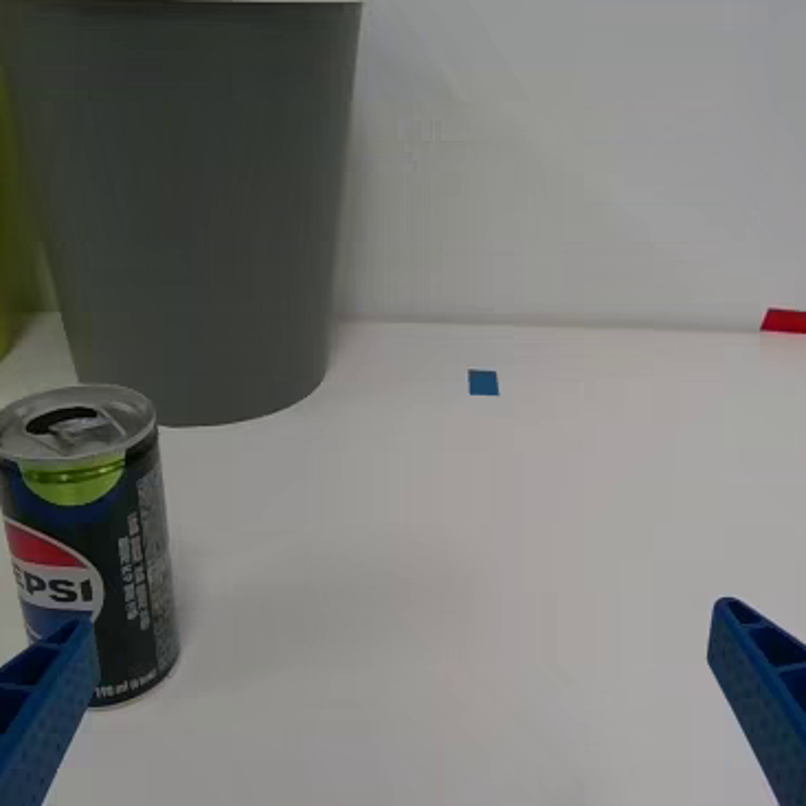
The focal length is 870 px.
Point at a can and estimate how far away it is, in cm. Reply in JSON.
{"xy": [88, 543], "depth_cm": 27.1}
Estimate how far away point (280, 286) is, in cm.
47.5
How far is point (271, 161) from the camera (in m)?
0.434
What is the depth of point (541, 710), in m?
0.310
